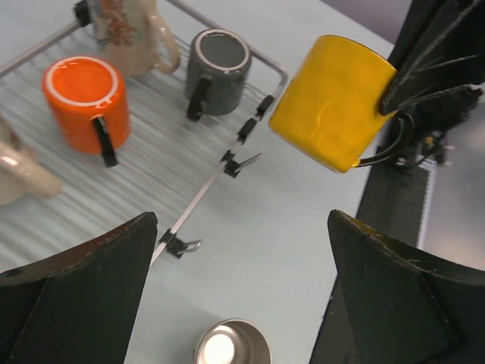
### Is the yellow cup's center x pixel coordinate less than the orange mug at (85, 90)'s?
No

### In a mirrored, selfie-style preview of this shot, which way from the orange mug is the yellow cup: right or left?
Left

